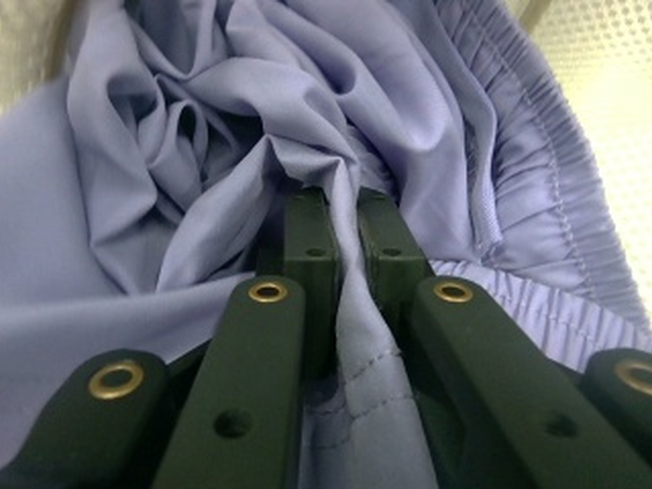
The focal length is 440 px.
- the surface at (459,355) range from camera: 2 inches
- the surface at (302,141) distance to camera: 4 inches
- nearer to lens (the surface at (416,113) / the surface at (100,422)): the surface at (100,422)
- depth reading for the surface at (406,178): 4 inches
- the surface at (412,98) camera distance: 5 inches
- the surface at (561,453) depth estimate: 2 inches
